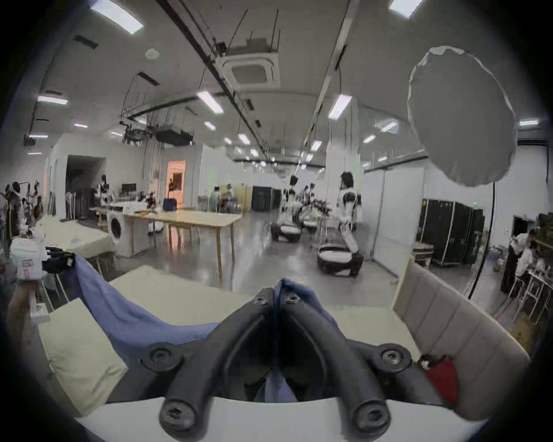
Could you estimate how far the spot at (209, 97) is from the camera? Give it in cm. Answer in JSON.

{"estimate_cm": 307.0}

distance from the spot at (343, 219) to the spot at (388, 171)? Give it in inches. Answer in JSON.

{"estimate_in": 60.5}

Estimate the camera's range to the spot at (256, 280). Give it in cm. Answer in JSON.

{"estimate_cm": 203.8}

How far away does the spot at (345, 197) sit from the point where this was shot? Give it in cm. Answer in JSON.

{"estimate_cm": 215.1}

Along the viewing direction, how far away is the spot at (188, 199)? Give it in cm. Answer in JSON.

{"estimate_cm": 650.6}

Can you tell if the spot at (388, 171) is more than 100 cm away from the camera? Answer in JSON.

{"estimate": true}

